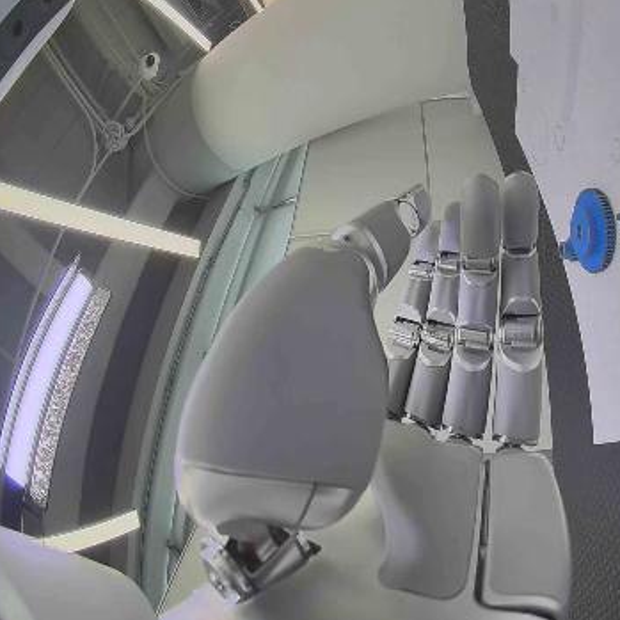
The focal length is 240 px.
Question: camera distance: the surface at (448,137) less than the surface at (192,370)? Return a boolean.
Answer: True

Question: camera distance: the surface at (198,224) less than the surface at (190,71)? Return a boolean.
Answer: False

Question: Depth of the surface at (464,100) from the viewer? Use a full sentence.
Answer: The surface at (464,100) sits 104 cm from the camera.

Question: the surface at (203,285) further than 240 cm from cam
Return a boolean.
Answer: False

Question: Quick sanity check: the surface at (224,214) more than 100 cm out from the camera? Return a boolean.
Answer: True

